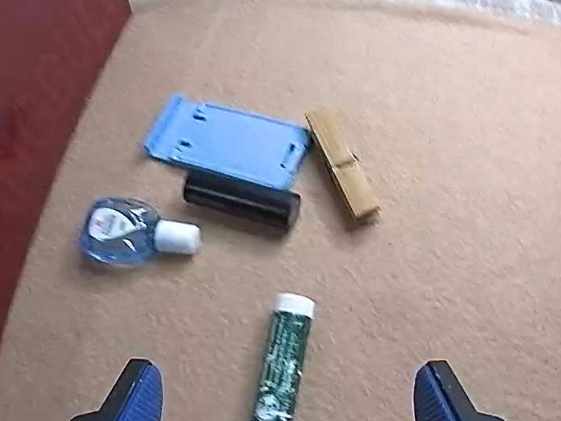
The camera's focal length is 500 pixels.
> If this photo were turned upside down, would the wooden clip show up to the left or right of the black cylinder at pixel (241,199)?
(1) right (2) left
2
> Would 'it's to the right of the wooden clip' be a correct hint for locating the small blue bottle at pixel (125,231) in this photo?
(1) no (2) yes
1
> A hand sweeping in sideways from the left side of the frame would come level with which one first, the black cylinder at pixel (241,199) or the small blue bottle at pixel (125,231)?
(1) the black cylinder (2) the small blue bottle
2
